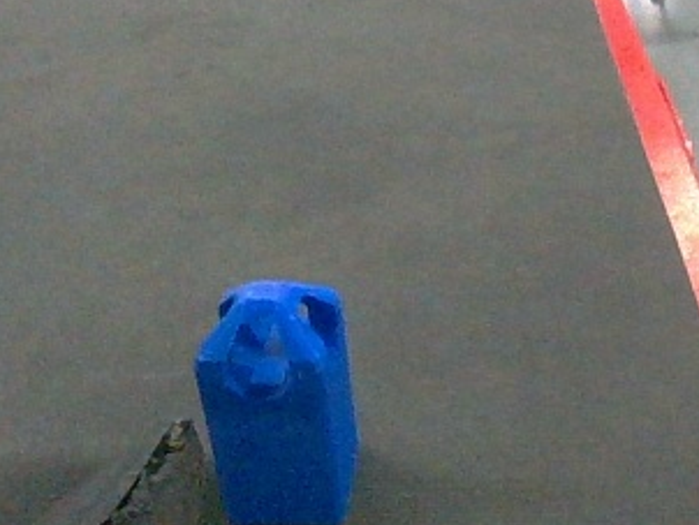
the point at (598, 274) depth value ... 0.498 m
depth reading for the point at (156, 28) ... 0.926 m
Distance (the point at (70, 250), the point at (260, 438)) ... 0.268 m
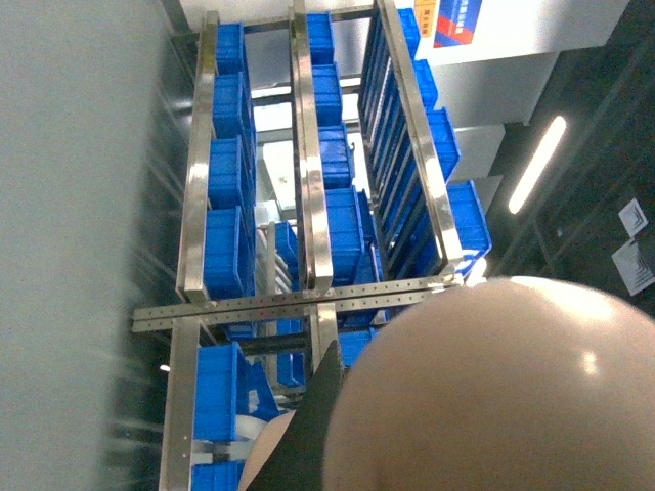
the point at (345, 410) depth value ... 0.079 m
depth reading for the point at (463, 232) ... 1.819 m
Distance (the point at (473, 464), the point at (228, 392)) ... 1.648 m
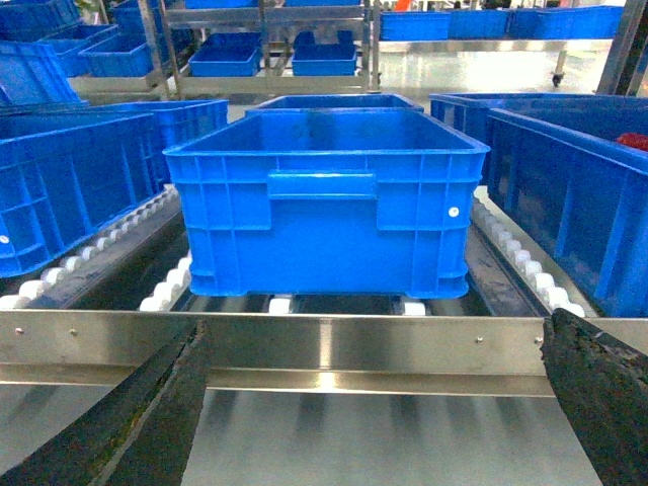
the point at (353, 201) depth value ... 0.398 m
depth reading for the point at (181, 369) ... 0.082 m
Distance (the point at (353, 201), the point at (181, 369)) ... 0.329 m
